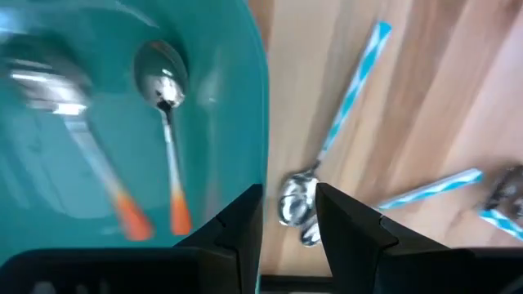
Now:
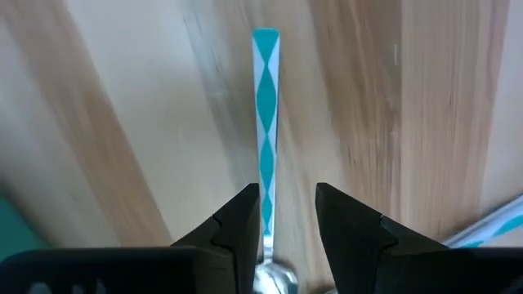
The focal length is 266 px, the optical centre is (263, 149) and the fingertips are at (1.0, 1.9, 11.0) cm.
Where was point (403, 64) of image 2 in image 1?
[437, 72]
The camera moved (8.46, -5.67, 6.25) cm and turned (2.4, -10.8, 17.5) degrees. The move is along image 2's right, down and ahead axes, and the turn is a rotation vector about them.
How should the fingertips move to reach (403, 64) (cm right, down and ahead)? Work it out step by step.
In image 1: (437, 72)
Lens distortion: small
Corrected for the turn = (437, 72) rotated by (-2.4, 10.8, -17.5) degrees = (479, 10)
Disparity in x = 479 - 403 = 76 px
Pixels from centre = 479 - 263 = 216 px
Depth = (focal length * move right - pixels from centre * move ahead) / disparity = (266 * 8.46 - 216 * 6.25) / 76 = (2250.36 - 1350) / 76 = 900.36 / 76 = 11.8 cm
Right of the camera = (x - centre x) * depth / focal length = (403 - 263) * 11.8 / 266 = 6.2 cm
Down from the camera = (y - centre y) * depth / focal length = (64 - 149) * 11.8 / 266 = -3.8 cm
From the fingertips = (right, down, depth) - fingertips = (6.2, -3.8, 11.8) - (1.0, 1.9, 11.0) = (5.2, -5.7, 0.8) cm
Between the fingers? no
